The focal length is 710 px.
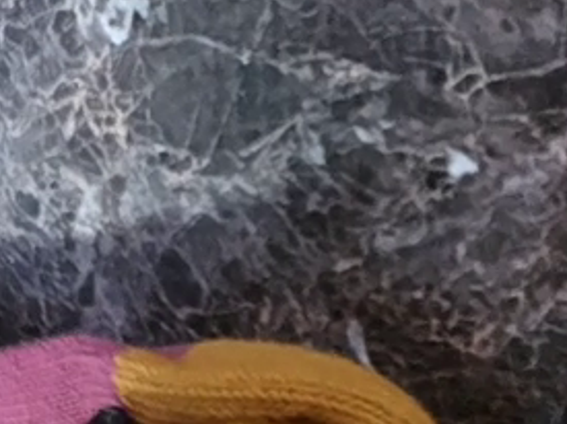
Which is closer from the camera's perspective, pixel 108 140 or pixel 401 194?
pixel 401 194

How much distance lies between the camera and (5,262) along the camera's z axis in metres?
0.14

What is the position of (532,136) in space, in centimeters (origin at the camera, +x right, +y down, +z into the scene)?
(3.4, -1.0, 9.1)

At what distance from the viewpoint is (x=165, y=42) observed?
0.386ft

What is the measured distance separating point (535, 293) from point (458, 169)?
2.0 centimetres

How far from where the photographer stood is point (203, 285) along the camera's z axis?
0.385 feet

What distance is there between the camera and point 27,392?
0.11m

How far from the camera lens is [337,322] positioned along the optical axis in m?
0.11

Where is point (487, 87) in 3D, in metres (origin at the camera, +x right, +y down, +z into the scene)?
(0.028, -0.017, 0.093)

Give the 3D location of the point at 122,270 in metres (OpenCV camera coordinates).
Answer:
(-0.029, 0.011, 0.125)

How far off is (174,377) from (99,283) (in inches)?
1.59

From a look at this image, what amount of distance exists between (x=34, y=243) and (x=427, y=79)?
84mm

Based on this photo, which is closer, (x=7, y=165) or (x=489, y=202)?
(x=489, y=202)

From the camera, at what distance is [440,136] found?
9.7cm

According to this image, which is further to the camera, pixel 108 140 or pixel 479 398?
pixel 108 140

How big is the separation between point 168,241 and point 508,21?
6.6 centimetres

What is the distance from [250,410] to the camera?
0.09 meters

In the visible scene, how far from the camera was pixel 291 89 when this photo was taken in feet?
0.35

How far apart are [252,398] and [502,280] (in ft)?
0.12

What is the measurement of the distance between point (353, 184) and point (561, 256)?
0.03m

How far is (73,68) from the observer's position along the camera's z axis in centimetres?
12.8
